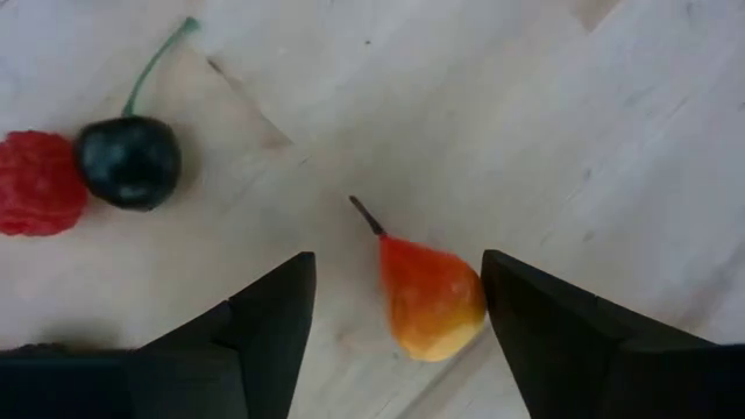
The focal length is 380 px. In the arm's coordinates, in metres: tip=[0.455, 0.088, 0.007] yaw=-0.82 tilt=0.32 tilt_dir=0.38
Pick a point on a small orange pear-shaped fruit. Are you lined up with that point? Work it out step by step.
Small orange pear-shaped fruit: at (433, 290)
Spot straight below the gripper: (406, 272)
Gap right in the image ~ 0.005 m
Gap up in the image ~ -0.002 m
Image right, in the arm's axes = (cos(yaw), sin(yaw)) = (cos(-0.82), sin(-0.82)) = (0.682, -0.731)
Image up, in the arm's axes = (-sin(yaw), cos(yaw)) = (0.731, 0.682)
Move = gap right * image right + gap up * image up = 0.005 * (0.682, -0.731) + (-0.002) * (0.731, 0.682) = (0.002, -0.005) m
New position = tip + move = (0.455, 0.088) + (0.002, -0.005) = (0.457, 0.083) m
Length of the move = sqrt(0.002**2 + (-0.005)**2) = 0.005 m
Lined up (within 0.02 m)? 0.005 < 0.02, so yes
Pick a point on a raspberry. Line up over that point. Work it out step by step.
Raspberry: at (42, 187)
Spot straight below the gripper: (406, 272)
Gap right in the image ~ -0.090 m
Gap up in the image ~ 0.024 m
Image right, in the arm's axes = (cos(yaw), sin(yaw)) = (cos(-0.82), sin(-0.82)) = (0.682, -0.731)
Image up, in the arm's axes = (-sin(yaw), cos(yaw)) = (0.731, 0.682)
Move = gap right * image right + gap up * image up = -0.090 * (0.682, -0.731) + 0.024 * (0.731, 0.682) = (-0.044, 0.082) m
New position = tip + move = (0.455, 0.088) + (-0.044, 0.082) = (0.411, 0.170) m
Length of the move = sqrt((-0.044)**2 + 0.082**2) = 0.093 m
Lined up to begin with (within 0.02 m)? 0.093 >= 0.02, so no
